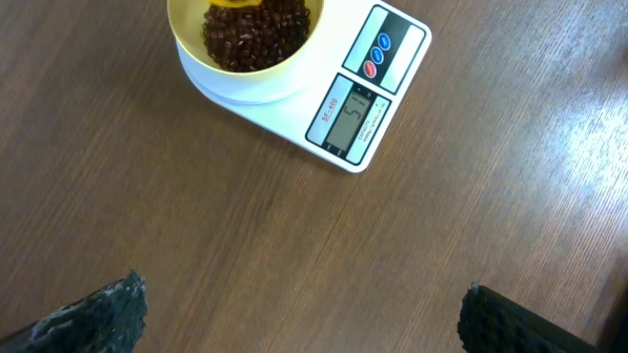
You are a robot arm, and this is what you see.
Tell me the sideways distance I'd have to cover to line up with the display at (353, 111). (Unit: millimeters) 40 millimeters right.
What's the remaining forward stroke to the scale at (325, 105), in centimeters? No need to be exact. 23 centimeters.
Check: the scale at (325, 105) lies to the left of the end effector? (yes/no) No.
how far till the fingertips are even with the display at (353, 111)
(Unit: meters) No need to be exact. 0.23 meters.
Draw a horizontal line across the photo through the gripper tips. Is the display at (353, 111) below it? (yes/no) No.
